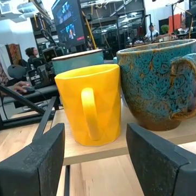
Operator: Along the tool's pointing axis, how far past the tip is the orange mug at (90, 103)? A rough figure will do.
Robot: 7 cm
